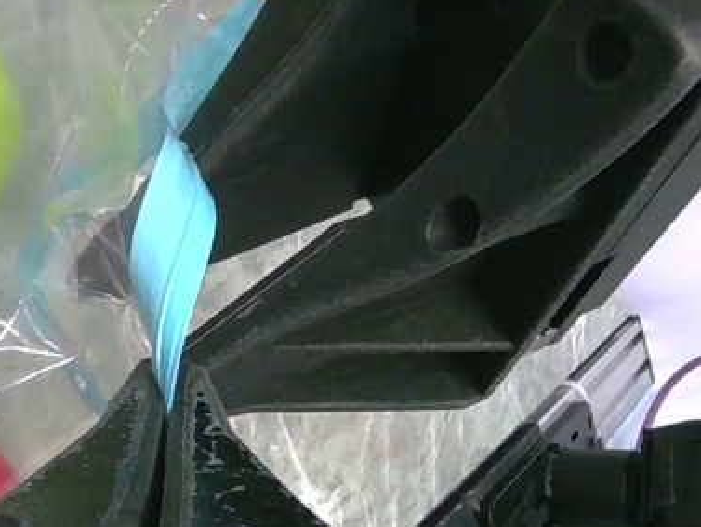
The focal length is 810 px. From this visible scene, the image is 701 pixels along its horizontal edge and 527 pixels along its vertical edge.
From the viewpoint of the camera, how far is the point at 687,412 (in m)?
0.852

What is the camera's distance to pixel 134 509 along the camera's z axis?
78mm

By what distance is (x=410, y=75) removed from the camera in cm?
17.3

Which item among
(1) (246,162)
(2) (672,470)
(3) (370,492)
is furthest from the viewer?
(2) (672,470)

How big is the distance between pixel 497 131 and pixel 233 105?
2.16 inches

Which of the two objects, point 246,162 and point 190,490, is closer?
point 190,490

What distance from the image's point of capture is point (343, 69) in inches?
6.24

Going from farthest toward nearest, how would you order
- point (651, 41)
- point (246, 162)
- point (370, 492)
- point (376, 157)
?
point (370, 492), point (376, 157), point (246, 162), point (651, 41)

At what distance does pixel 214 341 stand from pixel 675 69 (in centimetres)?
8.5

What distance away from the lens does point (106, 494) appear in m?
0.080

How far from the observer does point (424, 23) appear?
0.163 m

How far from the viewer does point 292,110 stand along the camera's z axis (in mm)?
159

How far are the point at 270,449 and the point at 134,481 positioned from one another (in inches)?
11.96

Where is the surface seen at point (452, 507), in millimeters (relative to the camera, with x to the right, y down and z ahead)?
(61, 152, 513)

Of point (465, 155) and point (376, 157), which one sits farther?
point (376, 157)

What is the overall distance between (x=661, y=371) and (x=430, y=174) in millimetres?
786

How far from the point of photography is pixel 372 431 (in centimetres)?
45.3

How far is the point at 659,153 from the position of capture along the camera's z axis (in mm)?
122

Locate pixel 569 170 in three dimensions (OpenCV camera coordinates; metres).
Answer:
(0.029, -0.013, 0.118)

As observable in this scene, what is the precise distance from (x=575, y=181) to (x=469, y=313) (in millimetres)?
49

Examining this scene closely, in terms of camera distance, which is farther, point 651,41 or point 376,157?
point 376,157

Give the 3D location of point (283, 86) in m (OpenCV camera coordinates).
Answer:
(-0.013, -0.033, 0.153)
